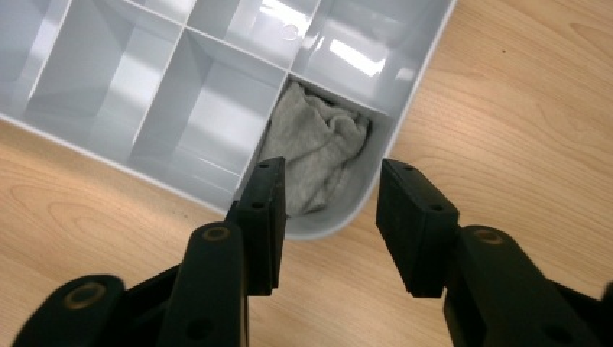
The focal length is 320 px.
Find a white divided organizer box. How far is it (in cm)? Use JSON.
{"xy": [148, 81], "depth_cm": 22.6}
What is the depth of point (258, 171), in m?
0.10
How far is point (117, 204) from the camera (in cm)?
22.6
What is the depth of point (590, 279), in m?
0.23
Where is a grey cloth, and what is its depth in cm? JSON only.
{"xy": [318, 132], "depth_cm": 18.3}
